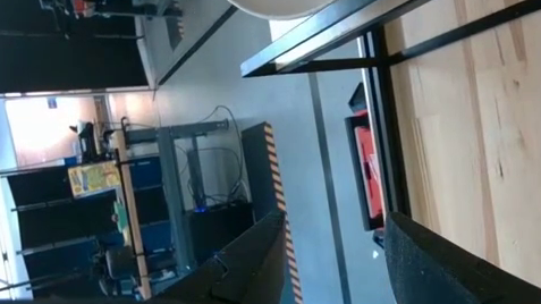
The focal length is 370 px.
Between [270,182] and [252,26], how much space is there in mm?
1103

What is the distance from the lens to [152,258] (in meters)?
2.945

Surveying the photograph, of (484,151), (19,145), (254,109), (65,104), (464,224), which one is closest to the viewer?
(484,151)

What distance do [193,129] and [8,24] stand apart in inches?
96.49

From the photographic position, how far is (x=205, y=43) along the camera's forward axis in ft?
11.255

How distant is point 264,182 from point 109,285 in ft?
4.771

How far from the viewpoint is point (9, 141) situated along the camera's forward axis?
414.3cm

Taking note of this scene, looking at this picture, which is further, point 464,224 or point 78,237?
point 78,237

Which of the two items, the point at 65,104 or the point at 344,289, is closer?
the point at 344,289

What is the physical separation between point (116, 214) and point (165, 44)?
2378mm

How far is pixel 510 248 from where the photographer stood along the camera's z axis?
298 mm

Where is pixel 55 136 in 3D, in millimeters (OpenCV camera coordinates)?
(-2481, -172, 4496)

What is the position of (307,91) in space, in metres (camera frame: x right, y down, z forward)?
(0.218, -0.346, 2.107)

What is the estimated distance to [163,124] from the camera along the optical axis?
516.8 cm

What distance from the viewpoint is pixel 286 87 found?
232.4cm

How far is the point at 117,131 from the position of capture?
2888 millimetres

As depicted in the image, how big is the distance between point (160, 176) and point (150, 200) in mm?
248

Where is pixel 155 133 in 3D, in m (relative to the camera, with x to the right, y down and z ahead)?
(-0.930, -0.151, 3.124)

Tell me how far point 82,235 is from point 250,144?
7.729ft

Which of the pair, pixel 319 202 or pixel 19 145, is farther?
pixel 19 145

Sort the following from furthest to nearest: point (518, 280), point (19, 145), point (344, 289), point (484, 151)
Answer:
1. point (19, 145)
2. point (344, 289)
3. point (484, 151)
4. point (518, 280)

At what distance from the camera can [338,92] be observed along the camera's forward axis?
186.3 cm

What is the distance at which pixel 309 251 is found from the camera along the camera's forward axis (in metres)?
2.347
